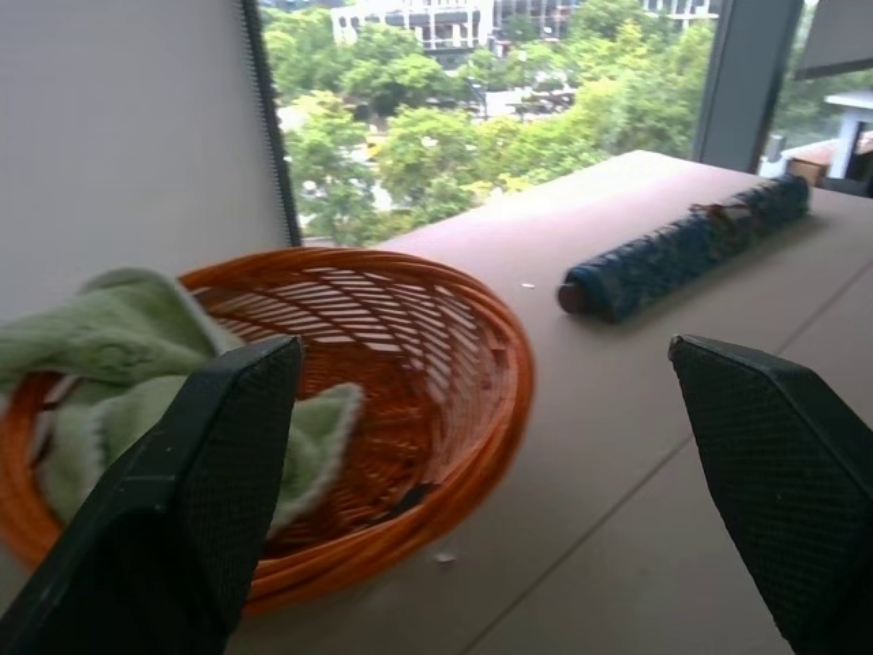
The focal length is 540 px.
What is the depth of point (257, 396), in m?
0.081
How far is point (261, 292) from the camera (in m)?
0.379
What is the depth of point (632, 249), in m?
0.496
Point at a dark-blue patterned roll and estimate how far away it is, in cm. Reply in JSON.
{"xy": [682, 246], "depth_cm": 51.9}
